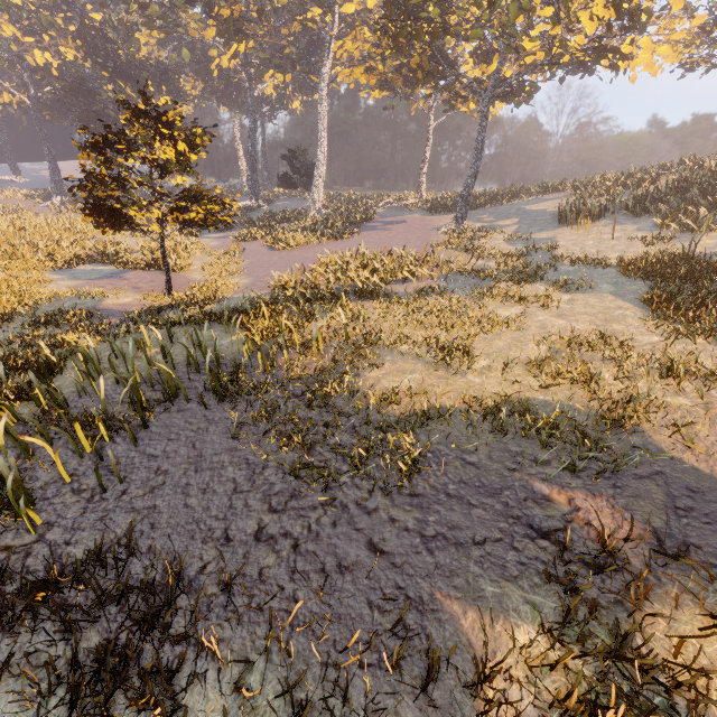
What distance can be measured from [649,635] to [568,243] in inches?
665

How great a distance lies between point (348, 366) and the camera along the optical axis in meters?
8.30

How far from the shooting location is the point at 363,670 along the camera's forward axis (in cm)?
332

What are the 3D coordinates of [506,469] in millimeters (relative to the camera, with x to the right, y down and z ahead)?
(2184, 1640, 5273)

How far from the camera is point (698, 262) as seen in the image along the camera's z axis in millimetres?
11656

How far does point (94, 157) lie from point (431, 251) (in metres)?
13.5

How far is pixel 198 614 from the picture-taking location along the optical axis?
3877 millimetres

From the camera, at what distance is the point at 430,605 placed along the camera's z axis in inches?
148

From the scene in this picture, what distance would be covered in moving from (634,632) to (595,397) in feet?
12.7

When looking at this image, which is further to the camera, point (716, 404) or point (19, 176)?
point (19, 176)

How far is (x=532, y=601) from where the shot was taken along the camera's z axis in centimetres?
369

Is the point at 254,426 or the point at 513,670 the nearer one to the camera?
the point at 513,670

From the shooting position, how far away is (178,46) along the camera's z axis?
168 feet

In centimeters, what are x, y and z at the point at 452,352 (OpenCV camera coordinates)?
(228, -15, 873)

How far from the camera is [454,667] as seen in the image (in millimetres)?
3146

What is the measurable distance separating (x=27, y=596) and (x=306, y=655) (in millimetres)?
3157

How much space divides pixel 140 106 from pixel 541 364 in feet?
53.1

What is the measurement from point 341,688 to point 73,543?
4.12m

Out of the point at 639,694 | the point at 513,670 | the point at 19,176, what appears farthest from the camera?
the point at 19,176

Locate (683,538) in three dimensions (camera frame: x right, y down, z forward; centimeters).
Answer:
(371, 205, 409)

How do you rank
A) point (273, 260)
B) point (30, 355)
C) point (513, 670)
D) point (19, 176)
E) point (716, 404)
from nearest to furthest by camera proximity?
point (513, 670) < point (716, 404) < point (30, 355) < point (273, 260) < point (19, 176)

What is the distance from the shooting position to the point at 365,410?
21.2 feet

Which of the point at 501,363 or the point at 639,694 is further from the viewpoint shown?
the point at 501,363
